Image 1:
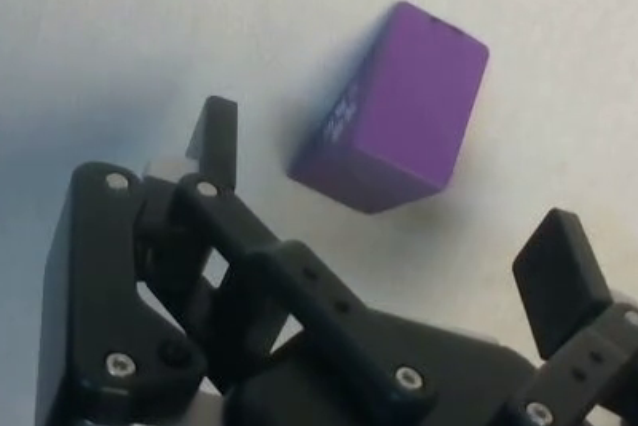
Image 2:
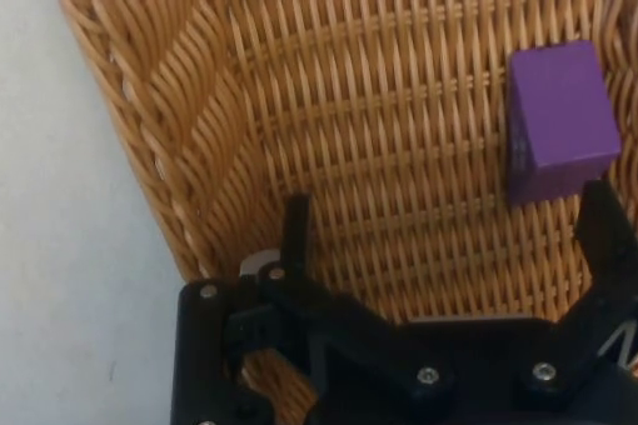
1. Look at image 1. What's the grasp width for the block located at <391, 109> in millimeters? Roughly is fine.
Probably around 35mm.
